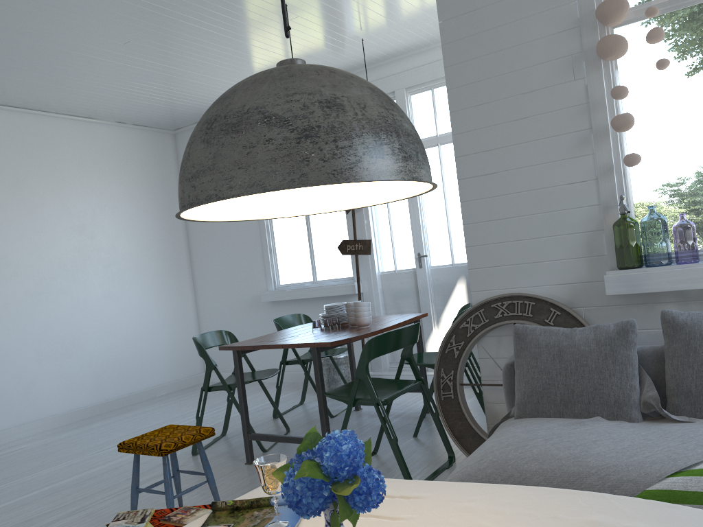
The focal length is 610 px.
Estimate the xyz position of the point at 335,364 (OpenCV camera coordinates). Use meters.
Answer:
(-0.17, 0.95, 6.43)

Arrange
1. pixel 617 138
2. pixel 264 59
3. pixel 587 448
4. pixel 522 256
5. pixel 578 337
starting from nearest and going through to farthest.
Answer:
1. pixel 587 448
2. pixel 578 337
3. pixel 617 138
4. pixel 522 256
5. pixel 264 59

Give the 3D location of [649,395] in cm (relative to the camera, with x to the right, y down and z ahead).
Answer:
(140, 57, 287)

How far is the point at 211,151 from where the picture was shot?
1.19 meters

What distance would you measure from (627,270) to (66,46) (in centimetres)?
497

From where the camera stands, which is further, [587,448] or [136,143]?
[136,143]

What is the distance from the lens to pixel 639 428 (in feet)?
9.08

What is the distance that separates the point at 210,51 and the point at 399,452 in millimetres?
4293

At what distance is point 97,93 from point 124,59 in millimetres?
1110

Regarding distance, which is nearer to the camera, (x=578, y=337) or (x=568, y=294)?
(x=578, y=337)

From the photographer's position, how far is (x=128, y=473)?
191 inches

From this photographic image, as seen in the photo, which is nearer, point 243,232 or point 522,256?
point 522,256

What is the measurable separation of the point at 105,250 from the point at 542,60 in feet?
19.6

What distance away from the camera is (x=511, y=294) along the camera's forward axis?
12.4ft

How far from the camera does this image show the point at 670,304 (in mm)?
3375

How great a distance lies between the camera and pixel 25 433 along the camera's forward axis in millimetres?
6659

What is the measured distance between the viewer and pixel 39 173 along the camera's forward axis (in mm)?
7091

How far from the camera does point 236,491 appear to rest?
4.13m

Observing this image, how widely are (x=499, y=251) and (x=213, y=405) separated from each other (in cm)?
445

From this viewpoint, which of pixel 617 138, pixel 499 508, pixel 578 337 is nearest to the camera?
pixel 499 508

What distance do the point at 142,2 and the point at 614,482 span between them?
4.64 meters

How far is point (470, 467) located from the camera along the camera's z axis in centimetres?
268

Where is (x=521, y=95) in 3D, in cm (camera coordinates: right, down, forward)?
(104, -110, 373)
